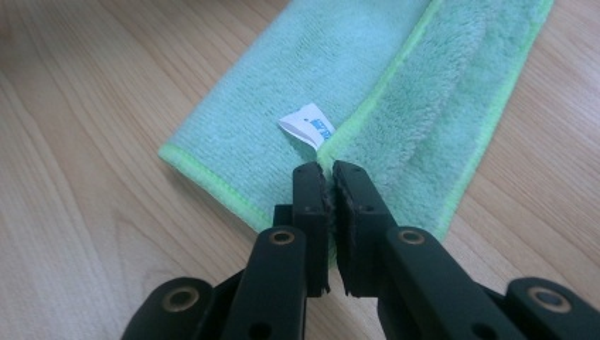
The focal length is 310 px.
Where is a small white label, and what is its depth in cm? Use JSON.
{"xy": [307, 123], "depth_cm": 12.8}
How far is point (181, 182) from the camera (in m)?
0.140
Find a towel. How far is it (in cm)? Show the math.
Location: (405, 67)
Opposite edges: (186, 119), (498, 119)
Size in pixels = 498 - 186 = 312 px
Actual size ≈ 13.6 cm
Distance = focal length × actual size / size in pixels = 310 × 13.6 / 312 = 13.5 cm
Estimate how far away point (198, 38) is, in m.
0.172
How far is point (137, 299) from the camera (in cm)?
12.1
